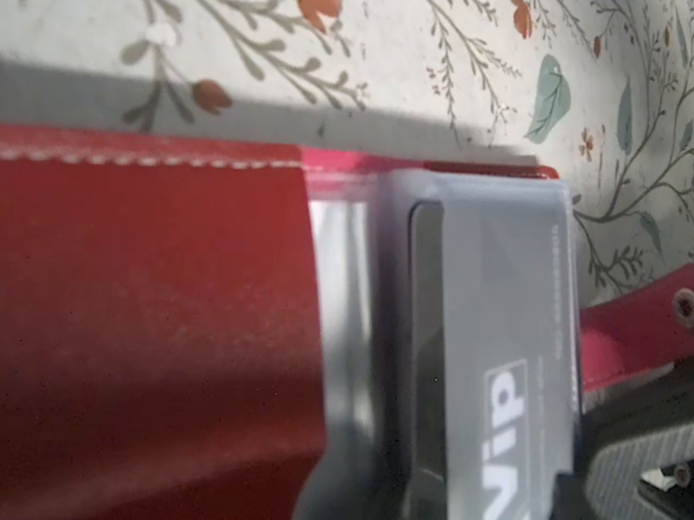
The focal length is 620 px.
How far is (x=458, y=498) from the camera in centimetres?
10.4

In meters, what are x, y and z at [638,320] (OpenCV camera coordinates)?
(0.072, 0.014, 0.146)

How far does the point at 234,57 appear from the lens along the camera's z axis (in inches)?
4.06

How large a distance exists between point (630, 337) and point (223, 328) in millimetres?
104

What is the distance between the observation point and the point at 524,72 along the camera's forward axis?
165 mm

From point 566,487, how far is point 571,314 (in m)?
0.047

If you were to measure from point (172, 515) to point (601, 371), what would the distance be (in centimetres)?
10.6

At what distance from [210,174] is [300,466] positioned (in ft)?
0.130

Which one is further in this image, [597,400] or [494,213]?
[597,400]

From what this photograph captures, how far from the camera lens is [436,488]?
0.334 feet

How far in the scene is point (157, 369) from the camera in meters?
0.083

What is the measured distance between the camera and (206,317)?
0.086 metres

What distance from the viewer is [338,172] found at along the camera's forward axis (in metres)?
0.100

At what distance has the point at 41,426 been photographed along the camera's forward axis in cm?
7.6

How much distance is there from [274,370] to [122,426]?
0.062 ft

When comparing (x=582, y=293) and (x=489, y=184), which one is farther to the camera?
(x=582, y=293)

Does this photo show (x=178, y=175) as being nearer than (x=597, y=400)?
Yes

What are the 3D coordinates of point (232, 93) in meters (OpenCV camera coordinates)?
(-0.018, -0.025, 0.103)

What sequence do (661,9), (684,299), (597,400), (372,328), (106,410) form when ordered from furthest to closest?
(661,9) → (597,400) → (684,299) → (372,328) → (106,410)

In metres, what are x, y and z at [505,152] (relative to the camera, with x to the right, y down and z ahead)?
(0.042, -0.026, 0.157)

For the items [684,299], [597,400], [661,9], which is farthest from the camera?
[661,9]

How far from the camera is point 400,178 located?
0.340ft
